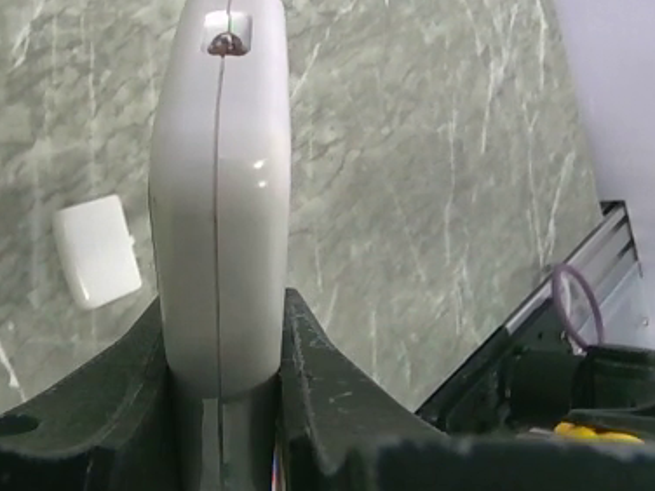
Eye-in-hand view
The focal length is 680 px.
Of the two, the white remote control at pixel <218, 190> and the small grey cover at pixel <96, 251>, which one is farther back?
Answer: The small grey cover sits farther back.
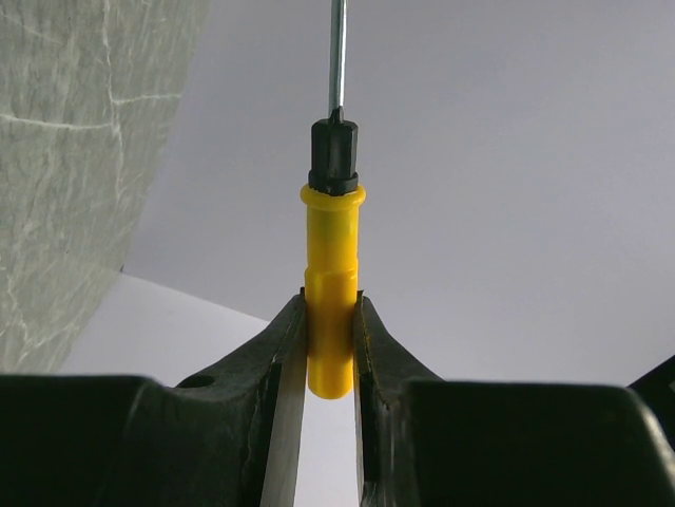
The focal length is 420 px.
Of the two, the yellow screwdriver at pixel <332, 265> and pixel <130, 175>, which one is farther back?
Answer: Pixel <130, 175> sits farther back.
